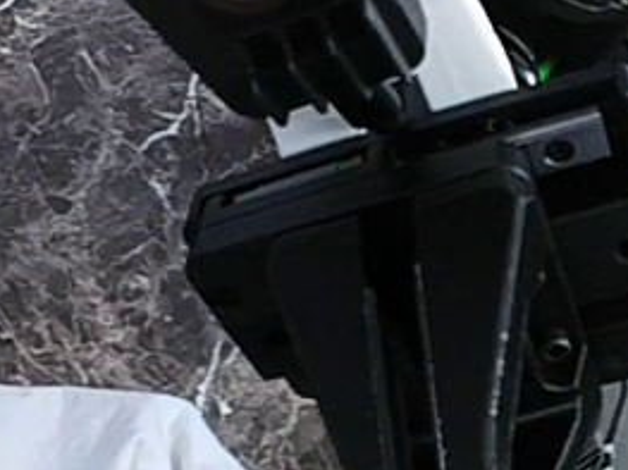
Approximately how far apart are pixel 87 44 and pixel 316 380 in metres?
0.517

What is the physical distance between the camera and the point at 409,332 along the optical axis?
0.510ft

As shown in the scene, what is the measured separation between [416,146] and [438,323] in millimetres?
45

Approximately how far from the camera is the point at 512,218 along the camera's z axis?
138mm

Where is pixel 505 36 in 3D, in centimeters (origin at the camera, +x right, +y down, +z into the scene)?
(5.0, -5.3, 21.0)

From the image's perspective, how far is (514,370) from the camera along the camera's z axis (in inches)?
5.10

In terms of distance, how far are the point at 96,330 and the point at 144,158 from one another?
0.510 ft

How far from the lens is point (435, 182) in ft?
0.488

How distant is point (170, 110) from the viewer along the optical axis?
59.7 cm

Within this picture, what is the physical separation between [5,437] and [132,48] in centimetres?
36.4

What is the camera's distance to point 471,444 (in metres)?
0.121

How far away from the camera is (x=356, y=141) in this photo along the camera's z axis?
0.572 feet

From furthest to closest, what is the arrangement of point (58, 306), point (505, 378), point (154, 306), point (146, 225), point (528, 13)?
point (146, 225) > point (154, 306) > point (58, 306) > point (528, 13) > point (505, 378)

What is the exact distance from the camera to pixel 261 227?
0.527 ft

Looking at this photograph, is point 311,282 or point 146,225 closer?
point 311,282

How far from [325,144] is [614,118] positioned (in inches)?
2.55

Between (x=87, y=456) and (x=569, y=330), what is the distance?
24.6 centimetres

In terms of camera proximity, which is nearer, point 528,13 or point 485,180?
point 485,180

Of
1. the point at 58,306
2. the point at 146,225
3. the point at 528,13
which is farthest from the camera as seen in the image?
the point at 146,225

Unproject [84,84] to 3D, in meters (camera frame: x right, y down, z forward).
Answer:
(-0.163, -0.104, 0.560)

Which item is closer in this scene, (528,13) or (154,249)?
(528,13)

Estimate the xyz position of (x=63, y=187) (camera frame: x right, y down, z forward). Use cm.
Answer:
(-15.3, -2.9, 48.3)

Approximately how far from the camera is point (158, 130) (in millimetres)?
575
